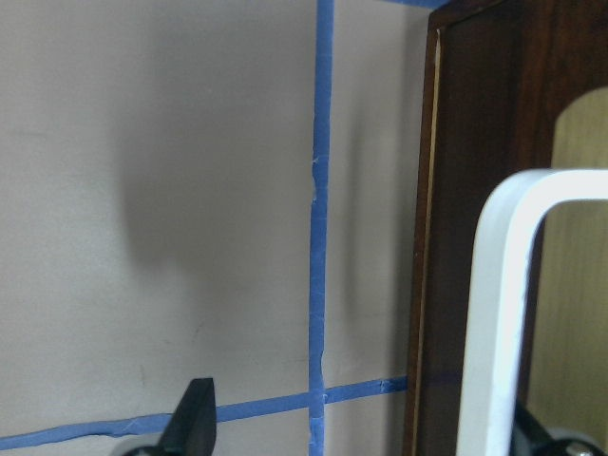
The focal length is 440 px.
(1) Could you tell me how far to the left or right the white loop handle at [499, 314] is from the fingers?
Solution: 0.048 m right
